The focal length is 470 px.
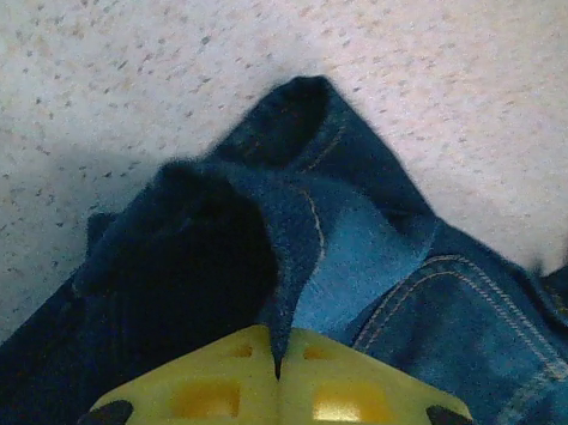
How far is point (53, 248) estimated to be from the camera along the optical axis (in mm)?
175

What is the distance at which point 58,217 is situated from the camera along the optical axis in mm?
174

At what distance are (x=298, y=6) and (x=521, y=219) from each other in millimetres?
256

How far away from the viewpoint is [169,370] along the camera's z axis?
73 mm

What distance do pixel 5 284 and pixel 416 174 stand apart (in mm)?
227

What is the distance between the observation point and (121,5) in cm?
17.6

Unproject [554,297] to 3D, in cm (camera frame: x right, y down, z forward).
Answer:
(16.3, 5.1, 28.8)

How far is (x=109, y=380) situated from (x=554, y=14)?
15.81 inches

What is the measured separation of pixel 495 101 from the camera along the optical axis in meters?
0.330

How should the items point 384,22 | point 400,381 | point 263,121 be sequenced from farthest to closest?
point 384,22
point 263,121
point 400,381

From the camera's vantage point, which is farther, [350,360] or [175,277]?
[175,277]

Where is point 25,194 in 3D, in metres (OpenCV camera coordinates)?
(-0.094, -0.007, 0.167)

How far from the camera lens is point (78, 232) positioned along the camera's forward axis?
7.07 inches

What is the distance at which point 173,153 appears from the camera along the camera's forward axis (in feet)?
0.648

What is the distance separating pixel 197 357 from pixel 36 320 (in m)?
0.125

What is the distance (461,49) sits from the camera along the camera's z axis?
0.986 feet

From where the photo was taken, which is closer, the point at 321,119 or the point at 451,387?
the point at 321,119
